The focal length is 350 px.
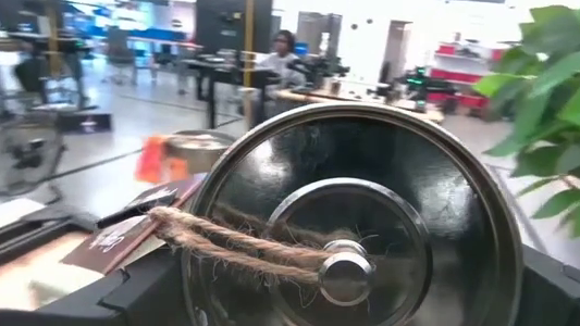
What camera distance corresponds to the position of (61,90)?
147.79 inches

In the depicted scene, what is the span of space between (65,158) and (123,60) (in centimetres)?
192.2

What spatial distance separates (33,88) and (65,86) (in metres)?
0.285

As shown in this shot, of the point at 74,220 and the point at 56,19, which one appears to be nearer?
the point at 74,220

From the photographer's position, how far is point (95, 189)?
105.88 inches

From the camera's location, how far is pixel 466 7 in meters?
4.040

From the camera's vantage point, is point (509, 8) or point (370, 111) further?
point (509, 8)

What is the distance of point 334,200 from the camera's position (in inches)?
3.37

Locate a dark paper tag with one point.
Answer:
[128, 236]

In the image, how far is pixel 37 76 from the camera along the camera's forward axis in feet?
11.651

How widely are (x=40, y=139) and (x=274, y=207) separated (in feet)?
9.754

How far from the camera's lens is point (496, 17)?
13.324 feet

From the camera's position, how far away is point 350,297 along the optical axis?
0.264ft

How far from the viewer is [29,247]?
550mm

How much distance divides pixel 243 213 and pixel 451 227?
0.165 ft

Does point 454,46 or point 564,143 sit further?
point 454,46

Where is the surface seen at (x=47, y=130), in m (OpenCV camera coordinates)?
(-1.727, -0.227, 2.532)

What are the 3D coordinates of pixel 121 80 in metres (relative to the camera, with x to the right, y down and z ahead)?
(-2.272, -1.103, 4.829)
